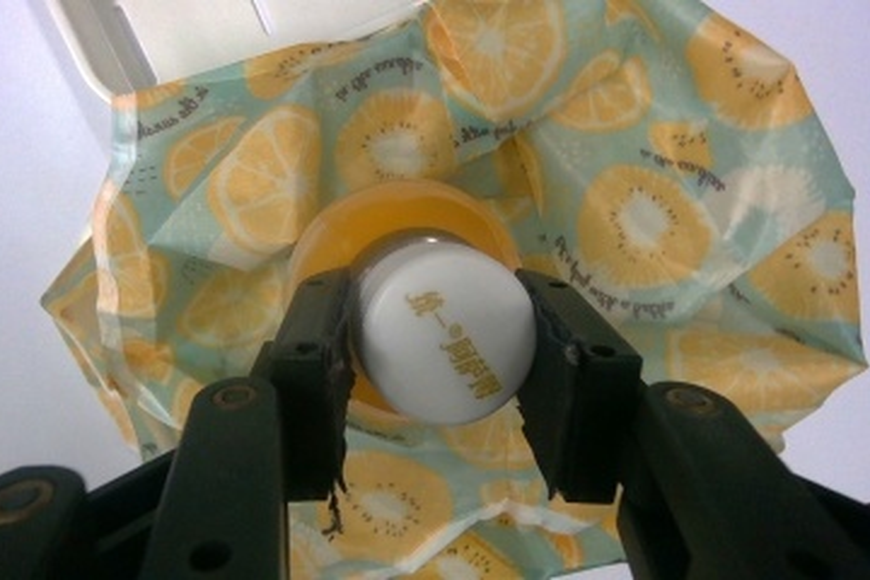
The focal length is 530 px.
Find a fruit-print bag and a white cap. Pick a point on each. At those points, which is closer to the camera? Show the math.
Fruit-print bag: pixel (607, 114), depth ≈ 20.4 cm
White cap: pixel (445, 341), depth ≈ 9.2 cm
Compare the depths: 9.2 < 20.4
Closer: white cap
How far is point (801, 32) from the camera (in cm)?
26.0
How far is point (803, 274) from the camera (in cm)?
17.6
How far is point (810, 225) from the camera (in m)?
0.183
